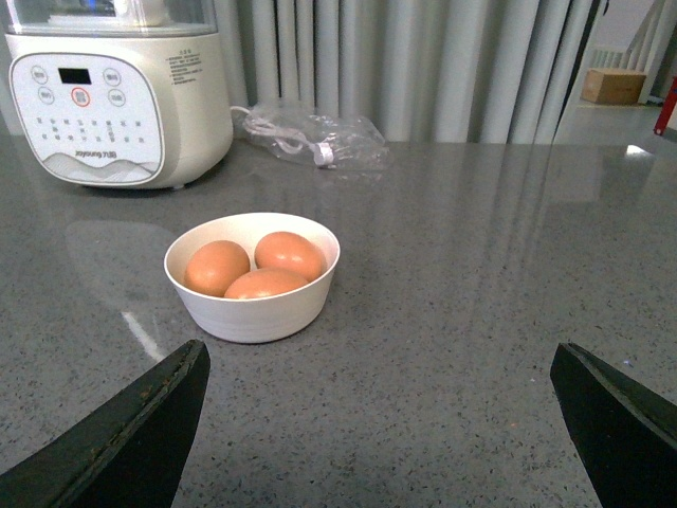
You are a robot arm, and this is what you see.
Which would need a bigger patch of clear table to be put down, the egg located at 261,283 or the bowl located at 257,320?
the bowl
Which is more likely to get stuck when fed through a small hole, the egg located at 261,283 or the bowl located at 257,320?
the bowl
